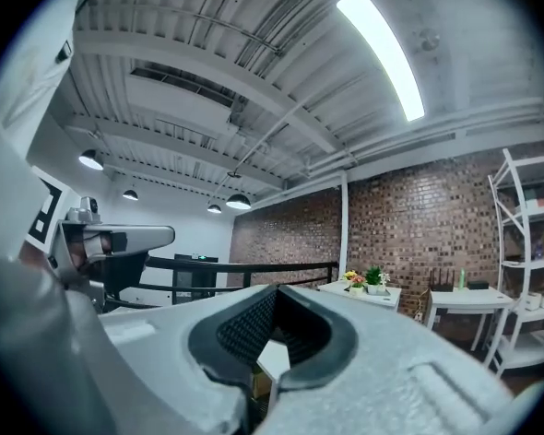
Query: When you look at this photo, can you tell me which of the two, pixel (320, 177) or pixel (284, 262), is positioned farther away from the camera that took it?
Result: Pixel (284, 262).
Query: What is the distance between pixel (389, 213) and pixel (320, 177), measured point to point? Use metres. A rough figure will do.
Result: 1.4 m.
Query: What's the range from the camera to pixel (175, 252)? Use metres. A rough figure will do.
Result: 4.9 m.
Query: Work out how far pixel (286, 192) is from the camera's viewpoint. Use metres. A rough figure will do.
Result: 3.4 m.
